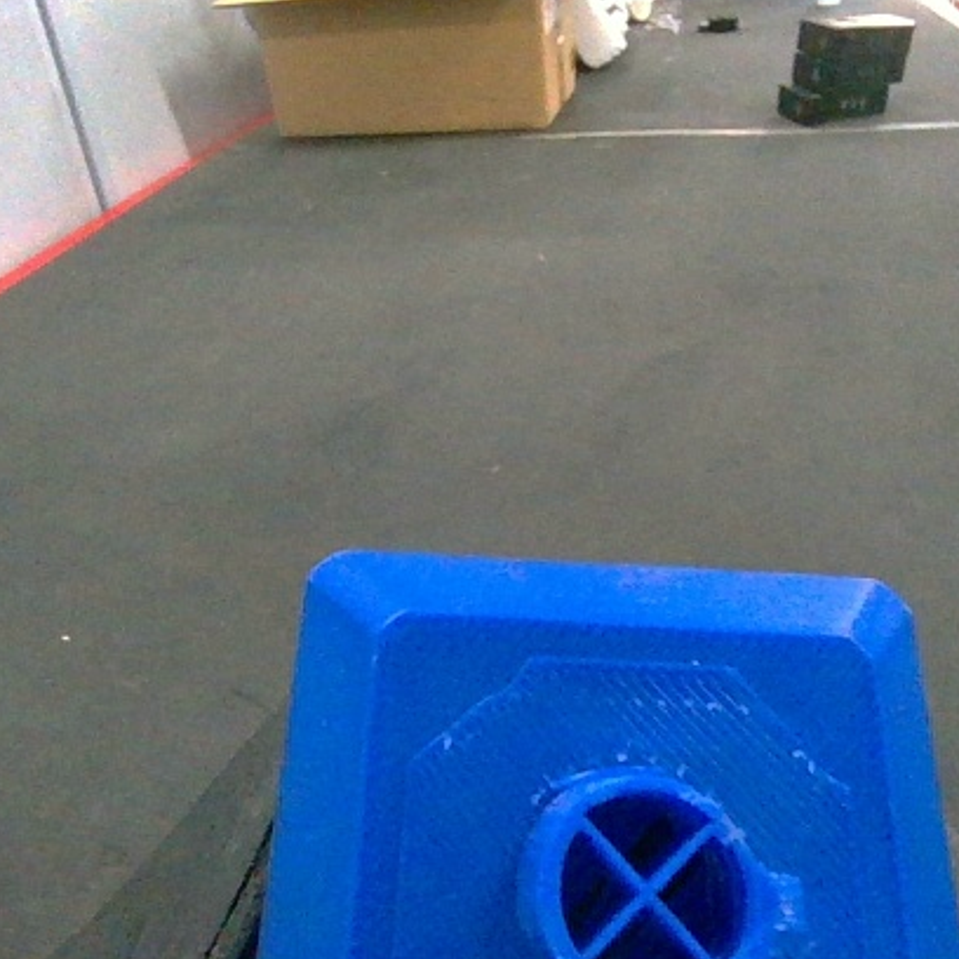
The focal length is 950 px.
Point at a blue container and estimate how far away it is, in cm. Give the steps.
Position in the image: (588, 793)
Opposite edges: (283, 787), (936, 787)
Apparent span = 936 − 283 = 653 px
True span ≈ 4.5 cm
Depth = focal length × true span / apparent span = 950 × 4.5 / 653 = 6.5 cm
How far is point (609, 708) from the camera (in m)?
0.065
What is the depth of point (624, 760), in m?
0.065
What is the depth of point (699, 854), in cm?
6.3
